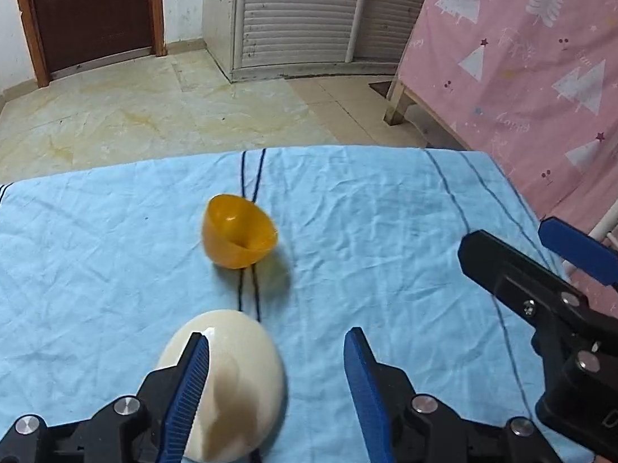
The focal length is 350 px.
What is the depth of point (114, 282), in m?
0.187
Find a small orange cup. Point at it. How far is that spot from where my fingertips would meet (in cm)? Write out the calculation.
Where the fingertips would meet: pixel (273, 345), depth ≈ 13.1 cm
Small orange cup: pixel (245, 233), depth ≈ 19.7 cm
Ahead = object depth − fingertip depth = 19.7 − 13.1 = 6.6 cm
Right of the fingertips ≈ -1.6 cm
Down from the fingertips ≈ -4.7 cm
Straight-line distance = √(ahead² + right² + down²) = √(6.6² + (-1.6)² + (-4.7)²) = 8.3 cm
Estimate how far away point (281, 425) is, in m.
0.152
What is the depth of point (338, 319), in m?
0.188
